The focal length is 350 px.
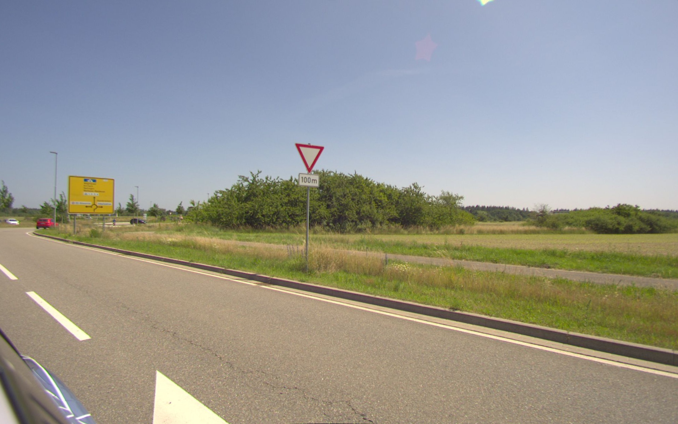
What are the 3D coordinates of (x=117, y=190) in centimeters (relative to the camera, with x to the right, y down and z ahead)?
(-1893, -168, 3087)

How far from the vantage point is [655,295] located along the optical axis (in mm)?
7176

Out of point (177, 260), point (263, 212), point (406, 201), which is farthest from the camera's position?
point (406, 201)

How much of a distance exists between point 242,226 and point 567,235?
48.7 metres

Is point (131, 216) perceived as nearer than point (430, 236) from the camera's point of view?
No

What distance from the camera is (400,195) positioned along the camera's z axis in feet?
181

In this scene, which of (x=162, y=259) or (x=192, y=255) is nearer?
(x=162, y=259)

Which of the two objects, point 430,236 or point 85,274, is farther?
point 430,236

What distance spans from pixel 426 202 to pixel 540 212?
23.5 m

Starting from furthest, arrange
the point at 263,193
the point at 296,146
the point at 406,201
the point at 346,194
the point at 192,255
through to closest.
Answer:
the point at 406,201 > the point at 346,194 > the point at 263,193 > the point at 192,255 > the point at 296,146

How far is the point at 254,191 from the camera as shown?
138 ft

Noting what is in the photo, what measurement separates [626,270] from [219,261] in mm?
12422

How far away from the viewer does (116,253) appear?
1563cm

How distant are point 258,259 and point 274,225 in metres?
28.8

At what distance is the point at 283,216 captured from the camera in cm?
4123

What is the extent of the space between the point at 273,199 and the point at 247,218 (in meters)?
4.08

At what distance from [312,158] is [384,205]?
40.0 metres

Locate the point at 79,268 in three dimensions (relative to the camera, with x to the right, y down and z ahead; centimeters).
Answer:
(-794, 174, 1100)

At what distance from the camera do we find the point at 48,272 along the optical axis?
32.6 feet

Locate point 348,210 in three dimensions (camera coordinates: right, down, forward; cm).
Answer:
(177, -6, 4358)

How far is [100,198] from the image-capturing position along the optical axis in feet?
98.5

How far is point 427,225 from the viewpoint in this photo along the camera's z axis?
161 ft

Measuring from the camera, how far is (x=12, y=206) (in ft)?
200
